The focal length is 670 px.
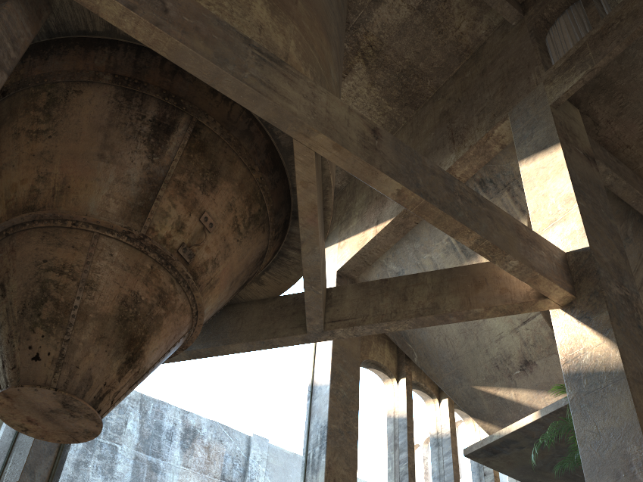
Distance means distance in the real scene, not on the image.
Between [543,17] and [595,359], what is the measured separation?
5.95 meters

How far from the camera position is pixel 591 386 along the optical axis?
5.97 metres

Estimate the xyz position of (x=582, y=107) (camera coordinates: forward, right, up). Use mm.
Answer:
(9430, 3553, 1787)

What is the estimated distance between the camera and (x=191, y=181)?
5716 millimetres

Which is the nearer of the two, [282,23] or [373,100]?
[282,23]

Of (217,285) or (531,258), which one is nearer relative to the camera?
(217,285)

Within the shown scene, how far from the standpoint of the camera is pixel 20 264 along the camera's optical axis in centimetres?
516

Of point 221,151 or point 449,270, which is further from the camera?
point 449,270

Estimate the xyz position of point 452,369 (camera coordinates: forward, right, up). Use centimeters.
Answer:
(1063, 212, -208)

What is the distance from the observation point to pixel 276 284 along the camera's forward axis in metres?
7.74

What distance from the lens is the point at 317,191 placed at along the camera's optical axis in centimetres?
608

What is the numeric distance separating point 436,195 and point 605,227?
2509mm

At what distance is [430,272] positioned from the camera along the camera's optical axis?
745 cm

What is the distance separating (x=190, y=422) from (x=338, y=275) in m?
41.8

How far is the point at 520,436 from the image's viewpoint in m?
9.40

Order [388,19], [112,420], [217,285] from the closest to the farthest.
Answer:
1. [217,285]
2. [388,19]
3. [112,420]

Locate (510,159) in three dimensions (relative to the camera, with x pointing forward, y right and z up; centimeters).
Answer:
(986, 272, 116)

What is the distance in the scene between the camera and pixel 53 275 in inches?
200

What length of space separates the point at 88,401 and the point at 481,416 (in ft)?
23.1

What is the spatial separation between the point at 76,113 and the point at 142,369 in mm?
2148

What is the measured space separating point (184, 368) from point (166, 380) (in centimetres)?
95

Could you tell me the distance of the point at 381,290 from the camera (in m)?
7.46

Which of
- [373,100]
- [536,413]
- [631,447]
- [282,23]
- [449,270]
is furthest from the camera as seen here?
[373,100]
